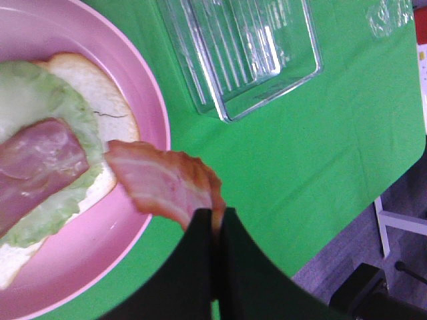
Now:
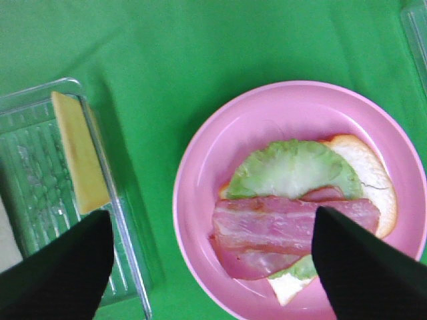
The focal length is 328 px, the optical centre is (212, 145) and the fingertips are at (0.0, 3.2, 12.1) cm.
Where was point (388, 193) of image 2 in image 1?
[128, 120]
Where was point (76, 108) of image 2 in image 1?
out of view
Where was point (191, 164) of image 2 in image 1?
out of view
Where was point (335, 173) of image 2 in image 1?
[56, 101]
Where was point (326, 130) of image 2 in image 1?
[45, 47]
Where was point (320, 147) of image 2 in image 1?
[32, 69]
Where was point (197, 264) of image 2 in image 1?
out of view
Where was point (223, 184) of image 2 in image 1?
out of view
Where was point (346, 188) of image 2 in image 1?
[74, 119]
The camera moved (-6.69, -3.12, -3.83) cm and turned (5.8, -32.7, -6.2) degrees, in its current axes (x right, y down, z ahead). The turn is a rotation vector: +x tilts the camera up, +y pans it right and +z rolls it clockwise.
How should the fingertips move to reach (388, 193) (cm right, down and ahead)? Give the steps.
In image 1: (128, 120)
Lens distortion: small
Without the rotation = (128, 120) rotated by (-5.8, 32.7, 6.2) degrees = (322, 155)
Shift in x = 322 − 388 = -66 px
Pixels from centre = 322 − 212 = 110 px
Depth = (focal length × move right − pixels from centre × move ahead) ÷ shift = (328 × (-6.69) − 110 × (-3.83)) ÷ (-66) = (-2194.32 − (-421.3)) ÷ (-66) = -1773.02 ÷ (-66) = 26.9 cm
Right of the camera ≈ 14.3 cm
Down from the camera ≈ 3.8 cm
From the fingertips = (right, down, depth) − fingertips = (14.3, 3.8, 26.9) − (0.0, 3.2, 12.1) = (14.3, 0.6, 14.8) cm
Is that point where the fingertips would close? no
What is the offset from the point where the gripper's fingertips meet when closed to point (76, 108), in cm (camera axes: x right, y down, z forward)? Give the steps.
In image 1: out of view, so can't triangulate
Depth by eye ≈ 23.2 cm
Right of the camera = (x − centre x) × depth ÷ focal length = (76 − 212) × 23.2 ÷ 328 = -9.6 cm
Down from the camera = (y − centre y) × depth ÷ focal length = (108 − 145) × 23.2 ÷ 328 = -2.6 cm
From the fingertips = (right, down, depth) − fingertips = (-9.6, -2.6, 23.2) − (0.0, 3.2, 12.1) = (-9.6, -5.8, 11.1) cm
Is that point where the fingertips would close? no
